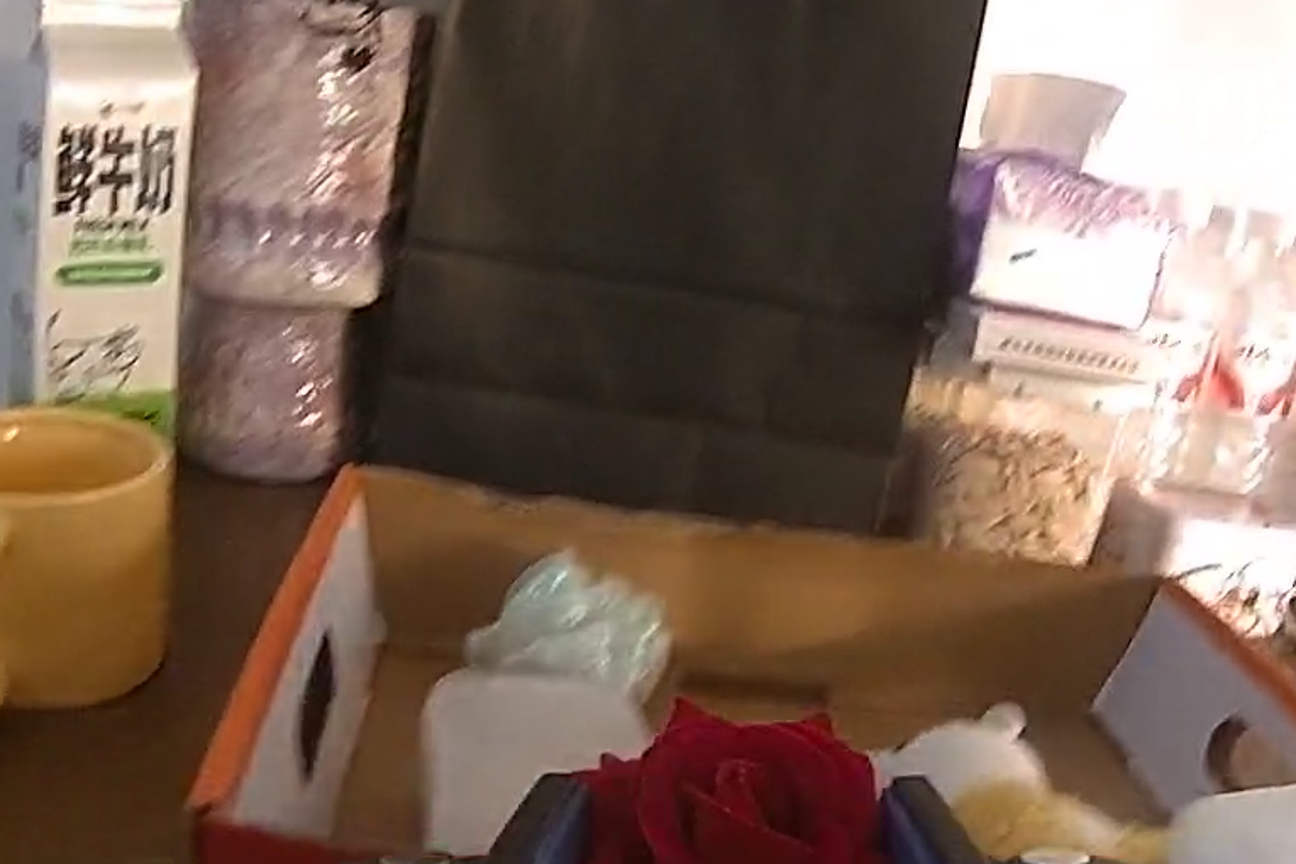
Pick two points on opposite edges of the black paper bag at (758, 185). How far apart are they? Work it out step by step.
Real span ≈ 25.6 cm
Opposite edges: (423, 134), (949, 215)
Span in pixels = √((949 − 423)² + (215 − 134)²) = 532 px
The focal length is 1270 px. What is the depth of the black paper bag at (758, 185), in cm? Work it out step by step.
Distance = focal length × real span ÷ span in pixels = 1270 × 25.6 ÷ 532 = 61.1 cm
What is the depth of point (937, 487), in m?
0.647
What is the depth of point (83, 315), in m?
0.518
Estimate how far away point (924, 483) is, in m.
0.653
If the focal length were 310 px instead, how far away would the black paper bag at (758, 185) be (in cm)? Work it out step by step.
Distance = focal length × real span ÷ span in pixels = 310 × 25.6 ÷ 532 = 14.9 cm
